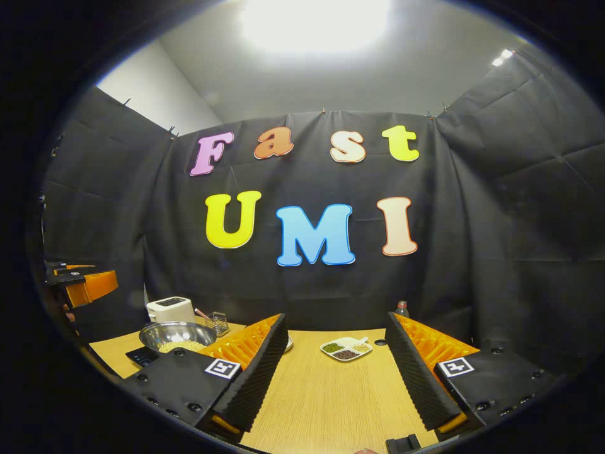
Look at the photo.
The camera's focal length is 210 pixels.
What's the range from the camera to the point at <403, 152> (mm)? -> It's roughly 901 mm from the lens.
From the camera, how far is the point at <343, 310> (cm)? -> Looks like 82.8 cm.
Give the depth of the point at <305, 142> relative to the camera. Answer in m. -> The camera is 1.027 m from the point at <305, 142>.
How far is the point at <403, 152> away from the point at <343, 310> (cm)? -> Close to 95.1 cm.
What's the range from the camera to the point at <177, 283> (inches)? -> That's 37.5 in.
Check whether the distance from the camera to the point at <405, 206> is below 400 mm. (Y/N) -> N
